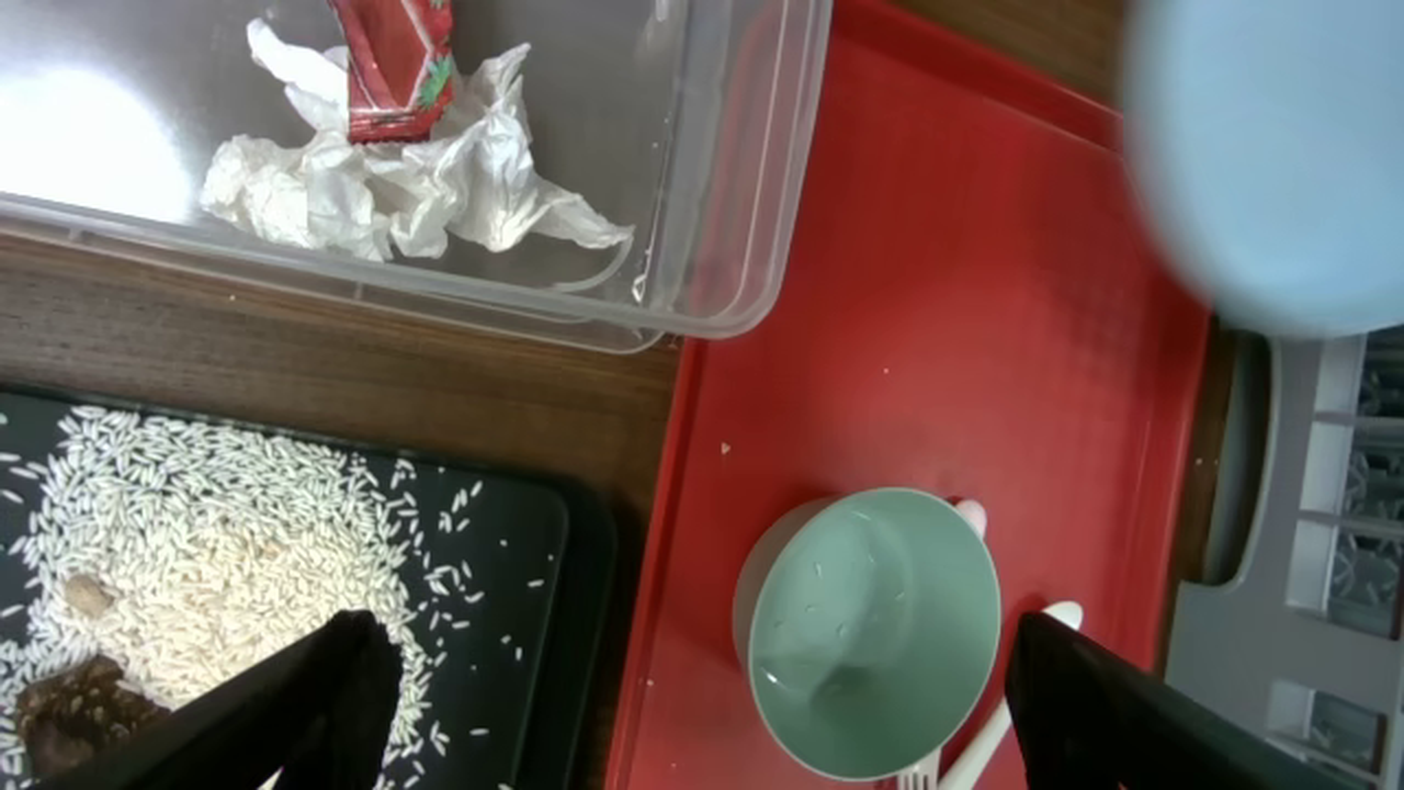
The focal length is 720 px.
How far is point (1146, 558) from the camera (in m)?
0.394
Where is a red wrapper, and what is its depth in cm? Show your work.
Pixel: (395, 51)
Edge pixels: (350, 72), (455, 68)
Size in pixels = sqrt((455 - 350)**2 + (72 - 68)**2) = 105 px
Real size ~ 3.1 cm
Depth = focal length * real size / size in pixels = 720 * 3.1 / 105 = 21.3 cm
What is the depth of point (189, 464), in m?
0.237
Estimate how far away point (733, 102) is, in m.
0.287
